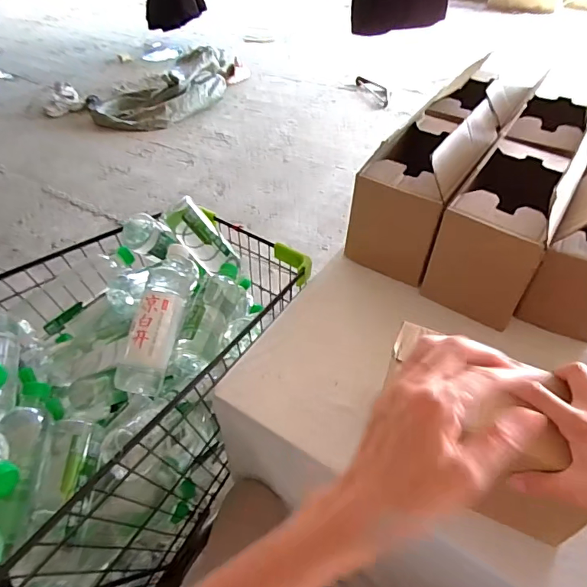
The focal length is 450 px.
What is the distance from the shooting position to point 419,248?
0.662 meters

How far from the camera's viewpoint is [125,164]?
2.441 meters

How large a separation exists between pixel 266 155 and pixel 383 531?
7.972 ft

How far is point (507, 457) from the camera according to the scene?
0.868 ft

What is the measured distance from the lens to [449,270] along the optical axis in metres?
0.655

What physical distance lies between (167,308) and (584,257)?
21.72 inches

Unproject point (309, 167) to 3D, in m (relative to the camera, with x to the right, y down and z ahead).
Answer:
(0.082, -0.656, 2.369)

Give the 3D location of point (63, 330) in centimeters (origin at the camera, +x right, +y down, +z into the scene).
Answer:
(-36.2, 5.8, 71.4)

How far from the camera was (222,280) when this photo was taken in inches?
29.76

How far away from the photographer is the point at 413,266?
0.689 meters

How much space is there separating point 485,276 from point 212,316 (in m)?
0.401

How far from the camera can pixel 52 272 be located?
0.719 meters

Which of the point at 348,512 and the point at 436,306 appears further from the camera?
the point at 436,306

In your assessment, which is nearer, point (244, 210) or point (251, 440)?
point (251, 440)

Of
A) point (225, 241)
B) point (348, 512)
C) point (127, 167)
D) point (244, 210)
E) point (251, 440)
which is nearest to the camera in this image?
point (348, 512)

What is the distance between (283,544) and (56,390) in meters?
0.536

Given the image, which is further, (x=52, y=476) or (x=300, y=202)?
(x=300, y=202)

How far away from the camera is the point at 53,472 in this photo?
20.68 inches

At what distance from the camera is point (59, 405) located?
1.972ft

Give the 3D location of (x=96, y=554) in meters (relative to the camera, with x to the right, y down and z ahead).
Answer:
(-0.241, 0.319, 0.555)

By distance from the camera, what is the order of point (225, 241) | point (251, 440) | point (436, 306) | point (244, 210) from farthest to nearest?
point (244, 210) → point (225, 241) → point (436, 306) → point (251, 440)

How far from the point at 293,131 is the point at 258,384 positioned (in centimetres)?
237.5

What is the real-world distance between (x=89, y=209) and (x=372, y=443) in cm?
224.9
